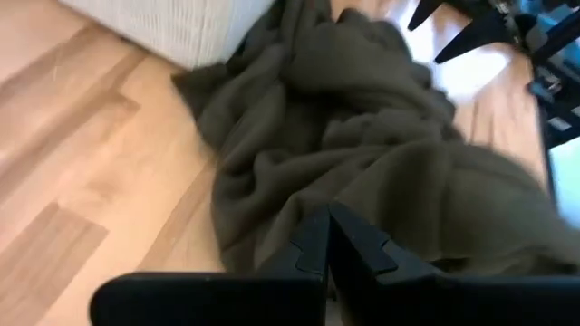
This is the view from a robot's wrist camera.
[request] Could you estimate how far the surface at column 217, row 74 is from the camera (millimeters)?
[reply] ~280 mm
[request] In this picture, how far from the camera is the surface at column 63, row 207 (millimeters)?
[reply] ~217 mm
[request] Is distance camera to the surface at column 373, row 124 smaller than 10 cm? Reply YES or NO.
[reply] NO
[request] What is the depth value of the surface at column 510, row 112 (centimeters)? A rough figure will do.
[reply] ~51 cm
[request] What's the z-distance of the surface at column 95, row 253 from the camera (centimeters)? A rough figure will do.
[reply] ~21 cm
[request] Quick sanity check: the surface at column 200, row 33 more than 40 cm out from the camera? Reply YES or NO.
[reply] NO
